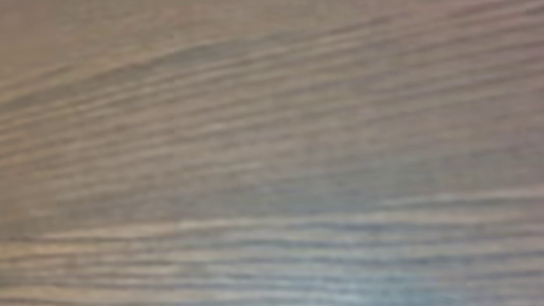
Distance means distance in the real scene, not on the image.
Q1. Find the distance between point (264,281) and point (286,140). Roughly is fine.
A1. approximately 8 cm

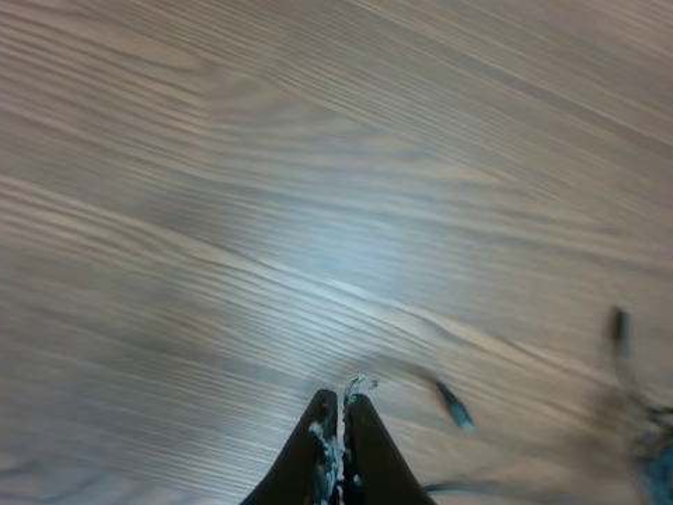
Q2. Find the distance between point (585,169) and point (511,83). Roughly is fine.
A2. approximately 10 cm

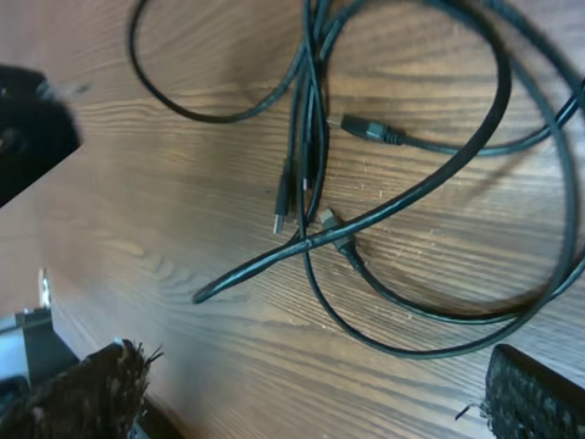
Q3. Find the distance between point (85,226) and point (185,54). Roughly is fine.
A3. approximately 35 cm

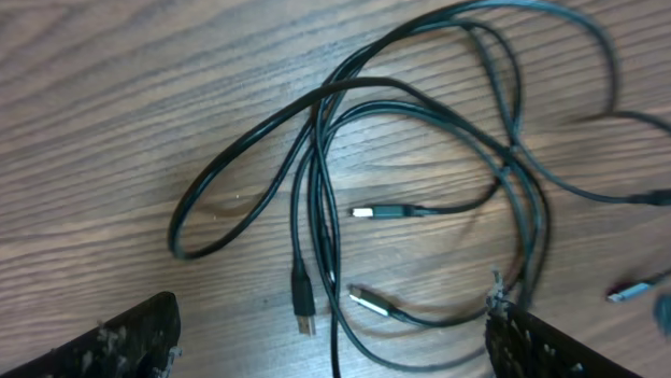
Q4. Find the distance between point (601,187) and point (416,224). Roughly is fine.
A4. approximately 15 cm

